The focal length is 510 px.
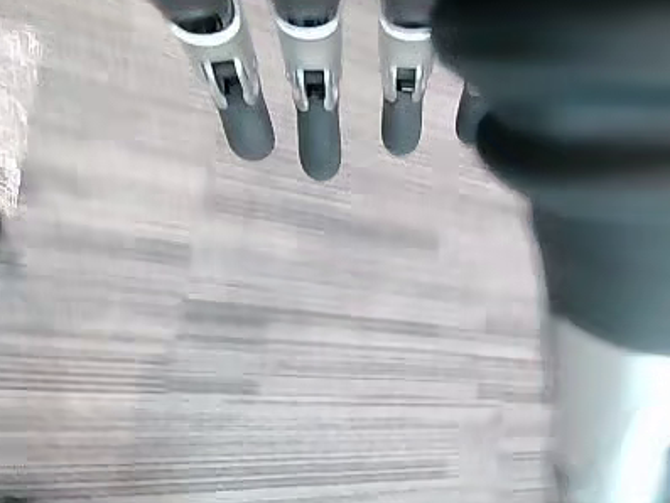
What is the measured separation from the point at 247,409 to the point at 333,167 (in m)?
0.470

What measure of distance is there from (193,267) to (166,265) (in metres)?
0.027

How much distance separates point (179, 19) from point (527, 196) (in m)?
0.083

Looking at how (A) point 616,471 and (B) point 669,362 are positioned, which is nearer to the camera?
(B) point 669,362

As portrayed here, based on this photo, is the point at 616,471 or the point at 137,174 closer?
the point at 616,471

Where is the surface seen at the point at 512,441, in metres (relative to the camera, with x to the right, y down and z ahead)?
(0.264, 0.280, 0.749)

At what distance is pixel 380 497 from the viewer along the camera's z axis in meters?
0.672

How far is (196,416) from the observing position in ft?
1.867

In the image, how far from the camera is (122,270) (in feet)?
1.715

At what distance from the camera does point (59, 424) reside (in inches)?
20.53

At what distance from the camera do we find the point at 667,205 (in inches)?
2.26

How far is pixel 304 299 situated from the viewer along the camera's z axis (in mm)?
609

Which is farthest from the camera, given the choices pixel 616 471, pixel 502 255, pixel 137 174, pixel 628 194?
pixel 502 255

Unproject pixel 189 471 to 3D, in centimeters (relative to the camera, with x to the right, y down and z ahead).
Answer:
(-15.6, 23.8, 57.4)

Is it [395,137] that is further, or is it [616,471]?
[395,137]

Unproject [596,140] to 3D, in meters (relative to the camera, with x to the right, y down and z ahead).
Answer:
(0.031, -0.013, 0.058)

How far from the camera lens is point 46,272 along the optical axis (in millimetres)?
499

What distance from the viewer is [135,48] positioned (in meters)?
0.511

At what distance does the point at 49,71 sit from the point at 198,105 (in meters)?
0.133

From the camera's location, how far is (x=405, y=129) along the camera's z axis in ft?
0.580

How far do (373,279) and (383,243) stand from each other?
47mm

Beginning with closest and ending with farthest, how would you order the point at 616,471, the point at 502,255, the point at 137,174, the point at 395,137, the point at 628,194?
the point at 628,194 → the point at 616,471 → the point at 395,137 → the point at 137,174 → the point at 502,255

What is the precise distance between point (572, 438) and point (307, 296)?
50.7 cm
